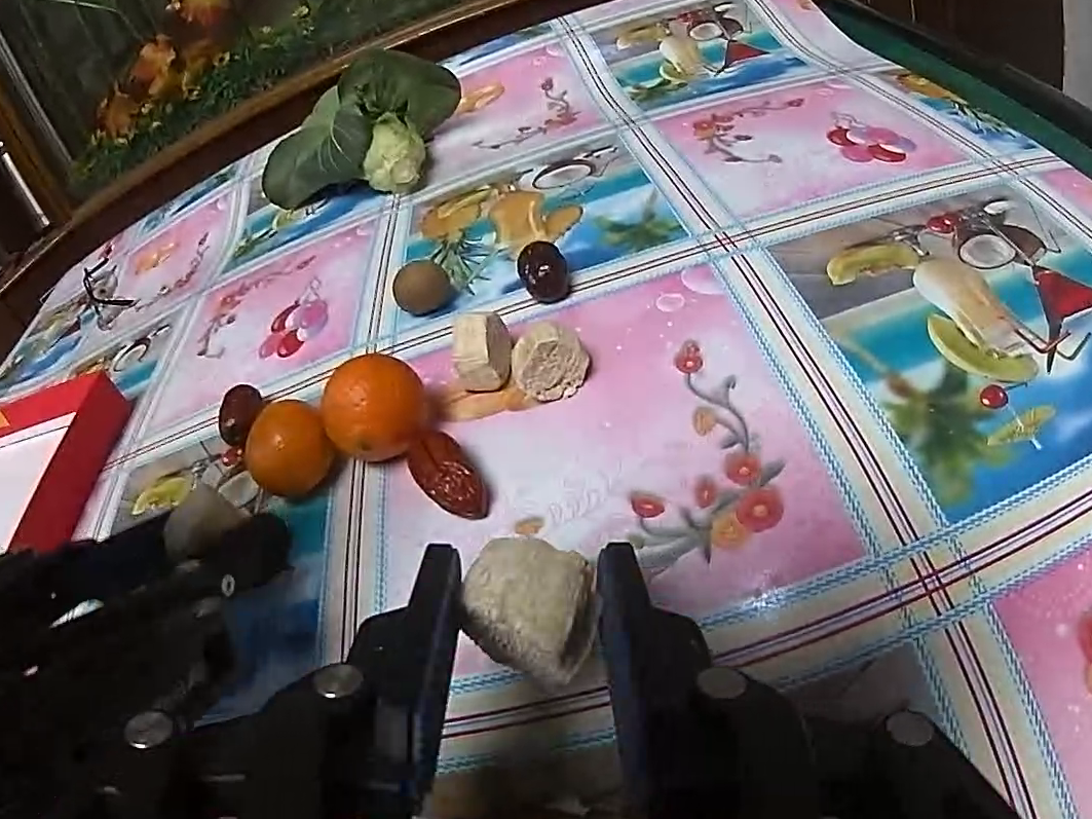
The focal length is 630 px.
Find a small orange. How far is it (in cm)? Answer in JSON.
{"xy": [374, 407], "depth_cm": 17.2}
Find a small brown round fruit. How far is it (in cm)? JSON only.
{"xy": [425, 291], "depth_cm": 23.3}
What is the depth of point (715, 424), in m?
0.161
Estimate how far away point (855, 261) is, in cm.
18.6
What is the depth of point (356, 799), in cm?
6.1
